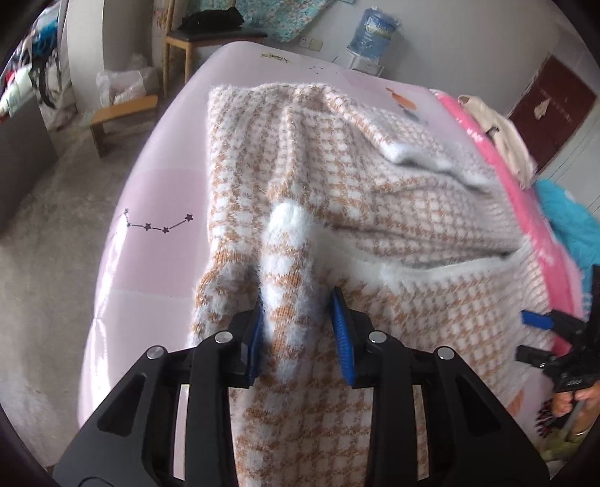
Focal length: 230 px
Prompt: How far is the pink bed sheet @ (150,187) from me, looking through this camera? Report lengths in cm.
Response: about 14.0 centimeters

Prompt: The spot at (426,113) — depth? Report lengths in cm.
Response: about 41.1 centimeters

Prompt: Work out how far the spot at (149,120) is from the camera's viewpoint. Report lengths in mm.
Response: about 698 millimeters

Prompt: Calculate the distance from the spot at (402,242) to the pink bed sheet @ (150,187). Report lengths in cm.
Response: about 18.4 centimeters

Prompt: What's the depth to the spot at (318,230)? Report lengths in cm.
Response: about 11.5 centimeters

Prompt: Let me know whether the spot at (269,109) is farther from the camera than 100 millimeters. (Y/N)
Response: Y

